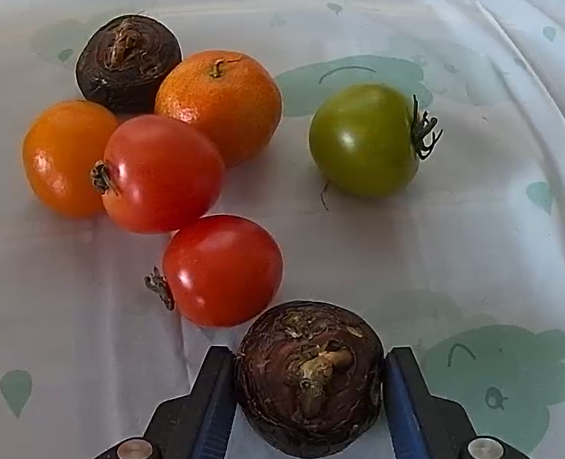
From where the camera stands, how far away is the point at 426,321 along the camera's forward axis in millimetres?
140

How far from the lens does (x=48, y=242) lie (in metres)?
0.14

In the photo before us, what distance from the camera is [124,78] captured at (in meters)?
0.15

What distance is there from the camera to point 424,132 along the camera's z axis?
0.14 meters

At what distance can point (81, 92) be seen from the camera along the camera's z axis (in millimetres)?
161

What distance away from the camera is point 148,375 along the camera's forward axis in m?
0.13

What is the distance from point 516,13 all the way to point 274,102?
16.8 cm

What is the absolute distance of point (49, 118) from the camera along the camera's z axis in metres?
0.13

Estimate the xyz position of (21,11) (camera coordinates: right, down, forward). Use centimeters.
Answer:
(-13.5, -11.2, 19.8)

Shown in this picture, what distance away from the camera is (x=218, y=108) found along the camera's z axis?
0.446 ft

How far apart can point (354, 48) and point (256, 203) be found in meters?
0.09

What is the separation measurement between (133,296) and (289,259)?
4.9 cm

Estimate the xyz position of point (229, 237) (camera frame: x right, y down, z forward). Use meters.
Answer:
(-0.013, 0.002, 0.118)

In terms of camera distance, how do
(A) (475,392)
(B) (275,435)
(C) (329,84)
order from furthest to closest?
(C) (329,84) > (A) (475,392) > (B) (275,435)

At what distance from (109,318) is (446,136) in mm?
137

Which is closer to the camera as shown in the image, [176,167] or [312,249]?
[176,167]

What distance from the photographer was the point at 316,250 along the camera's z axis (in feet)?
0.49

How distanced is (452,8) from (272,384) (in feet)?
0.68

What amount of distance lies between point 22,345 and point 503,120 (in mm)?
199

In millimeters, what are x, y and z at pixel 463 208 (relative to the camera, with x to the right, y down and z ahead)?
(64, -8, 159)

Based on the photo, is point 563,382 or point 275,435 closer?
point 275,435

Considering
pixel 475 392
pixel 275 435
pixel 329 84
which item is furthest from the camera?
pixel 329 84

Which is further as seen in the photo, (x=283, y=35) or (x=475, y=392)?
(x=283, y=35)
